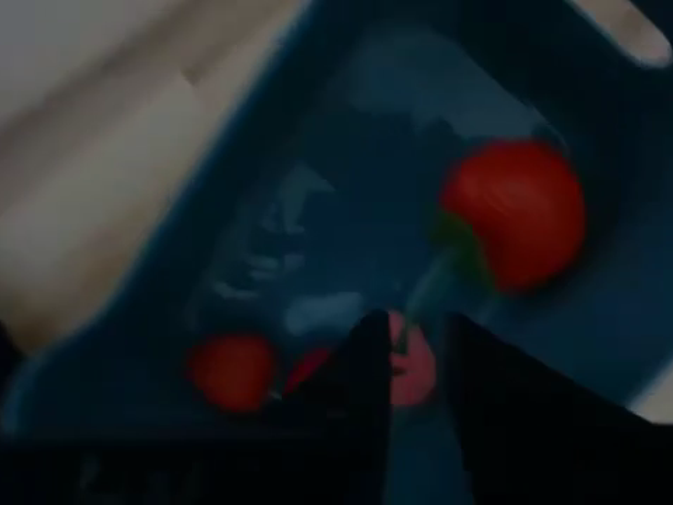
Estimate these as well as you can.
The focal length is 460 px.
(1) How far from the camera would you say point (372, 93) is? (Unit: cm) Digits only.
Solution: 13
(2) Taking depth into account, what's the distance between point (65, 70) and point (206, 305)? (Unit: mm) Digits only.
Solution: 80
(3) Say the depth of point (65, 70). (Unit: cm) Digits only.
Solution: 14
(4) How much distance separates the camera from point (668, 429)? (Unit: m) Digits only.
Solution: 0.03
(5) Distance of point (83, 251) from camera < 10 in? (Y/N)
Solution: Y.
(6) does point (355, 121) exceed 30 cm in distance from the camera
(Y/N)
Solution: N.
